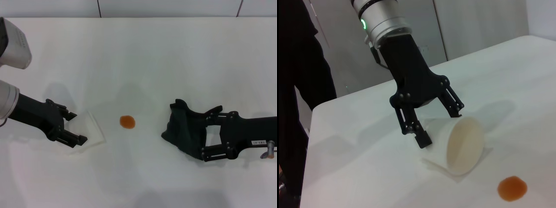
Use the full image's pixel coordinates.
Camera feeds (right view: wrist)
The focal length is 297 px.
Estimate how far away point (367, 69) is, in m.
2.048
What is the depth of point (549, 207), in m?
0.305
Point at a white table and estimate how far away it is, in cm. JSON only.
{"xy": [555, 83], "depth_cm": 54.5}
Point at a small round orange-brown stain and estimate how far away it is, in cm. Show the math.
Pixel: (511, 188)
Opposite edges: (499, 195), (524, 182)
Size in the image = sqrt((524 - 499)^2 + (195 - 182)^2) = 28 px
Physical size: about 3.4 cm
Distance = focal length * physical size / size in the image = 297 * 3.4 / 28 = 36.1 cm
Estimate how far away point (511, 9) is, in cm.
124.9
